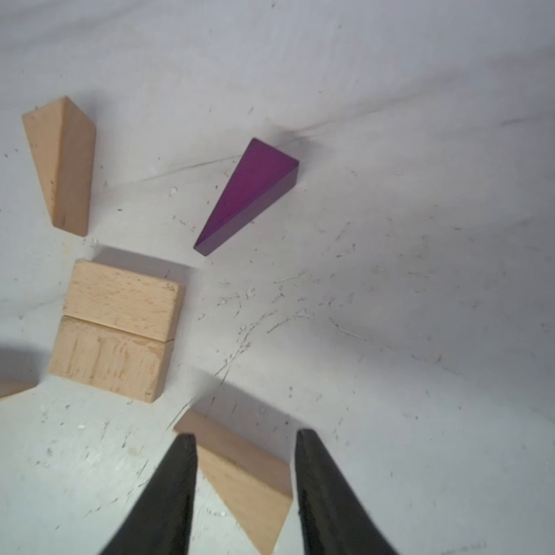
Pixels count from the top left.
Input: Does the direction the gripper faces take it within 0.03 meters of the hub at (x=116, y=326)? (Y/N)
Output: N
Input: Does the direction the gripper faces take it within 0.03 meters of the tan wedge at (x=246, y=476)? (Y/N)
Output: N
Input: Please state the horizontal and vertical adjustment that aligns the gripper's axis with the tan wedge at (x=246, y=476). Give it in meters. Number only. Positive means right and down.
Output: [0.001, 0.051]
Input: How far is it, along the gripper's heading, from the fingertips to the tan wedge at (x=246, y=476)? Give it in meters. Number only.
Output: 0.025
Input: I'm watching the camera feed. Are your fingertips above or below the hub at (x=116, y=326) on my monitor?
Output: below
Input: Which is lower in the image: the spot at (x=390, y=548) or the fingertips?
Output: the spot at (x=390, y=548)
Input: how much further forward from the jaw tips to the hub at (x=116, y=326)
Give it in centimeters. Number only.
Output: 7.6
